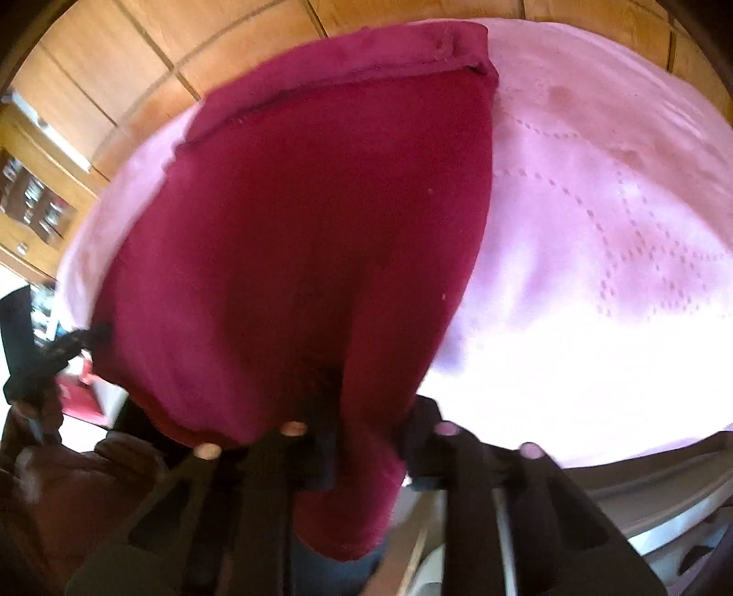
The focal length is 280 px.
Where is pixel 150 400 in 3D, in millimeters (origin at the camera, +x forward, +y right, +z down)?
(163, -164, 71)

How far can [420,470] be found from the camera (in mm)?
67

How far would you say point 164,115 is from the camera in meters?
0.55

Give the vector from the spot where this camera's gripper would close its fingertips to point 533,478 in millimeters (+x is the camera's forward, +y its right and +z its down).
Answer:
(-76, 43, 8)

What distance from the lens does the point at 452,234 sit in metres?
0.10

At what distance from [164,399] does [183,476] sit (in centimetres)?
14.4

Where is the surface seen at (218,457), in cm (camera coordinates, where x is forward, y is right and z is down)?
(6.5, -4.2, 4.3)

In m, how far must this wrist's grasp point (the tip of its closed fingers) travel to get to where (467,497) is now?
0.08

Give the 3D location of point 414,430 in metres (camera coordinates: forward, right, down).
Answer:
(0.079, 0.015, 0.037)

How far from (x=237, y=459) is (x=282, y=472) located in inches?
0.67

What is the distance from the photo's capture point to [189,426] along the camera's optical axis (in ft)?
0.51

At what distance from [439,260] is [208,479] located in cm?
10.2

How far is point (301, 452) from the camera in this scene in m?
0.07

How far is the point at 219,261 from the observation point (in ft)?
0.49

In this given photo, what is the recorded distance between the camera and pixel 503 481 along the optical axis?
0.202ft

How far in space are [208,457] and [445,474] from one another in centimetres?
6.7

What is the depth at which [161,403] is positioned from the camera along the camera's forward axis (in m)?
0.16

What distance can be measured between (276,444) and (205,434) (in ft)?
0.39

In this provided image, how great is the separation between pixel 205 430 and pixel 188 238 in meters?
0.13

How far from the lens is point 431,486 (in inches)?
2.62
